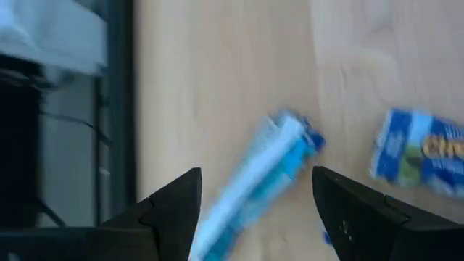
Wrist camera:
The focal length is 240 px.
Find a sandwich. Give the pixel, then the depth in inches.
No sandwich in this image.

